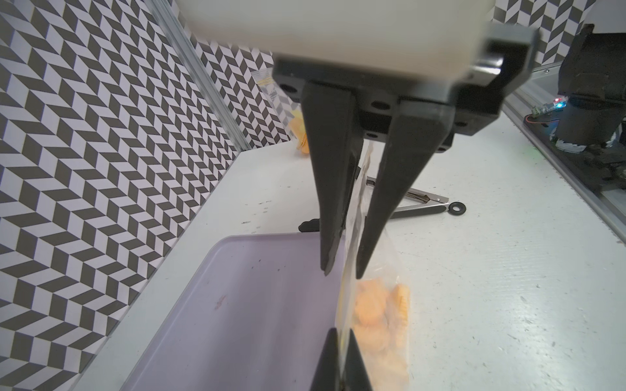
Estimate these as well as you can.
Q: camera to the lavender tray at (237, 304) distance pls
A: The depth is 317 millimeters.
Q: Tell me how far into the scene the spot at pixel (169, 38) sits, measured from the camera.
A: Roughly 538 millimeters from the viewpoint.
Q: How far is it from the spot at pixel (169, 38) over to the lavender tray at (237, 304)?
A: About 625 millimeters.
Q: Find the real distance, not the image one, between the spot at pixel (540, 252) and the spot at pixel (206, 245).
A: approx 523 millimeters
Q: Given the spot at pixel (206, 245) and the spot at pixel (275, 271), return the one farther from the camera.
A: My answer is the spot at pixel (206, 245).
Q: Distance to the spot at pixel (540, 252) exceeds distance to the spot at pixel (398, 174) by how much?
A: The spot at pixel (540, 252) is 157 millimeters farther back.
